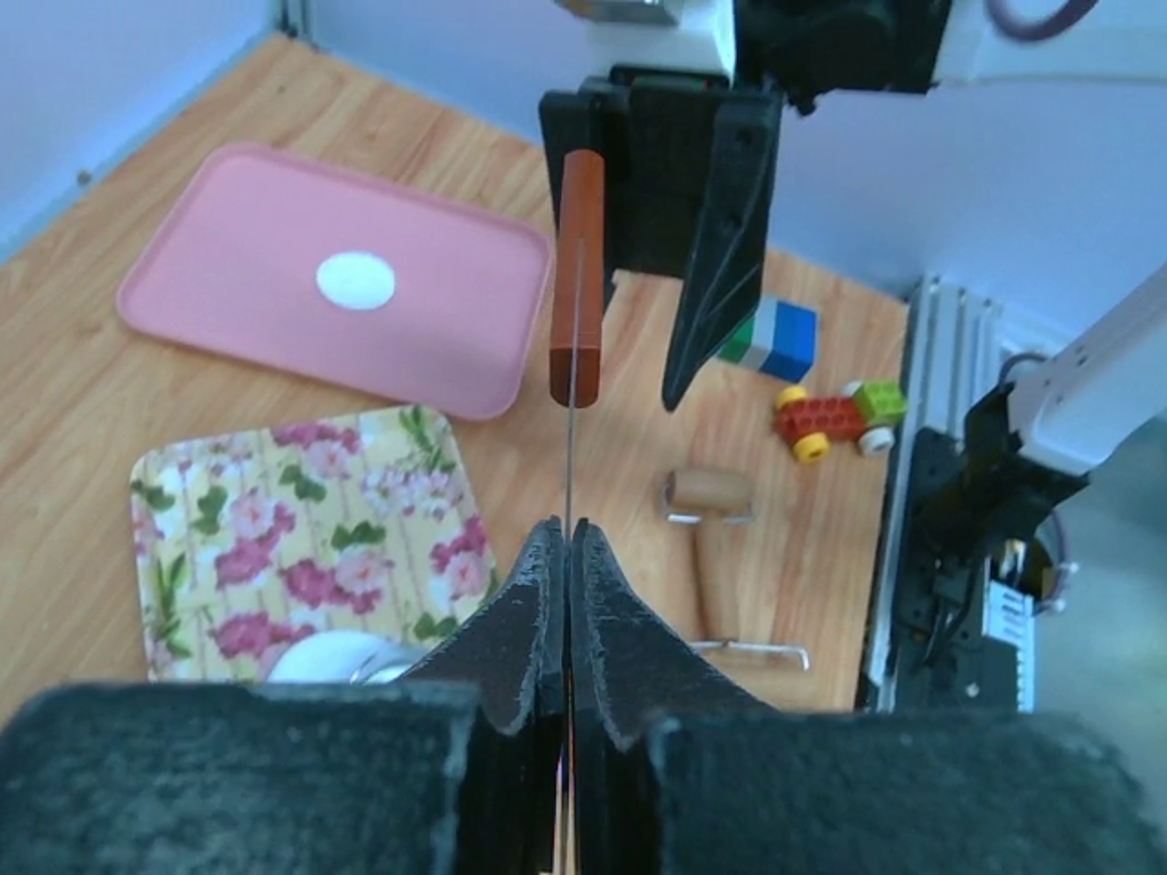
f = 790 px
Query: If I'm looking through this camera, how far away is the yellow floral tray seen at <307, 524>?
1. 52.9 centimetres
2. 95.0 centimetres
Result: 1
